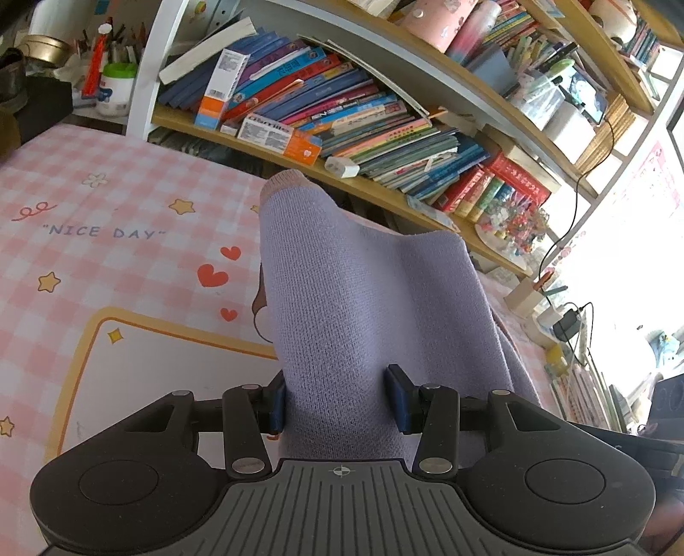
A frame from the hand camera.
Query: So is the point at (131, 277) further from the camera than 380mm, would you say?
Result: No.
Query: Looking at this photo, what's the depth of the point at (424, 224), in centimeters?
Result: 60.4cm.
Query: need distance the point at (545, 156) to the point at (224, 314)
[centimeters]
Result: 75.9cm.
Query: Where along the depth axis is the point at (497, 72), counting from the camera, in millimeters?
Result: 390mm.
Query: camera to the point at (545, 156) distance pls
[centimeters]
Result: 60.2cm.
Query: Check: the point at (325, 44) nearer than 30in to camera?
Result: Yes.
